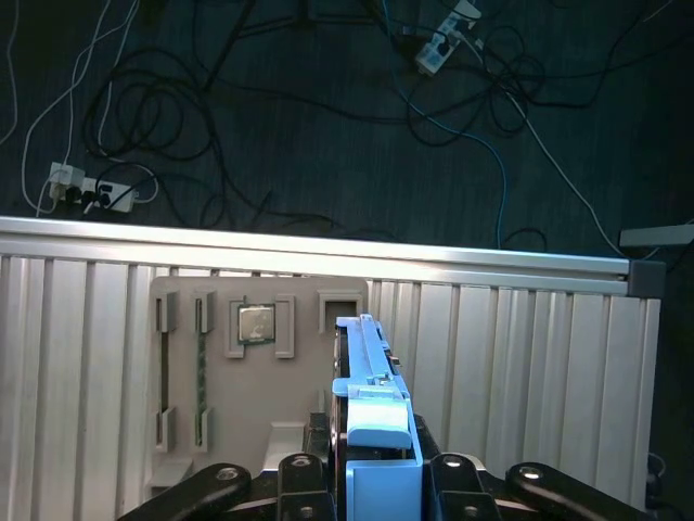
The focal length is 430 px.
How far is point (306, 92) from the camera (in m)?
1.207
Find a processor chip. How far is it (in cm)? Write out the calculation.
Location: (256, 319)
Edge pixels: (255, 305), (257, 341)
Apparent size = √((257 - 255)² + (341 - 305)²) = 36 px
Actual size ≈ 3.5 cm
Distance from the camera = focal length · actual size / apparent size = 430 · 3.5 / 36 = 41.8 cm
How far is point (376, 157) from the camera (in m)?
1.224
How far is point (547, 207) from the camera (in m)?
1.246
